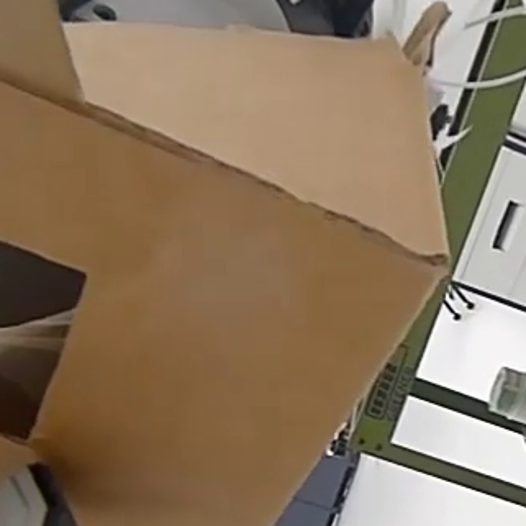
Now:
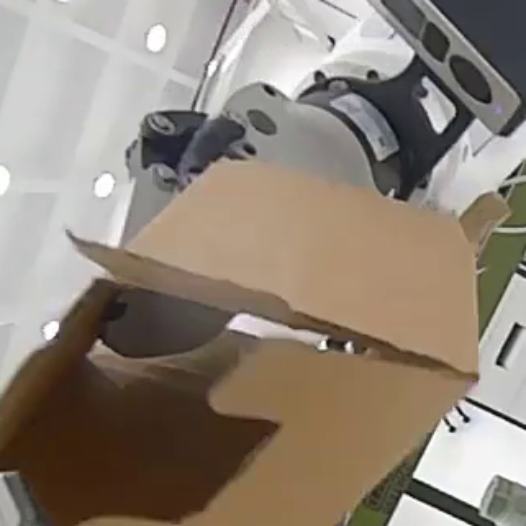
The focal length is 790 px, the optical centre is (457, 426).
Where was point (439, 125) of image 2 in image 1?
out of view
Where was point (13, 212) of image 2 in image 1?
out of view
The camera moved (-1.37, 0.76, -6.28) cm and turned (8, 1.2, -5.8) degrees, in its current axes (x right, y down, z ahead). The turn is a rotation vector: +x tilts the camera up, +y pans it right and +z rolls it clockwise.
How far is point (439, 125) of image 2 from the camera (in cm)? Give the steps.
Same point in image 1: out of view, so can't triangulate
Depth ≈ 31.7 cm
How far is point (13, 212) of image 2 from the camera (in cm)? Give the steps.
Same point in image 1: out of view, so can't triangulate
Depth ≈ 533.3 cm
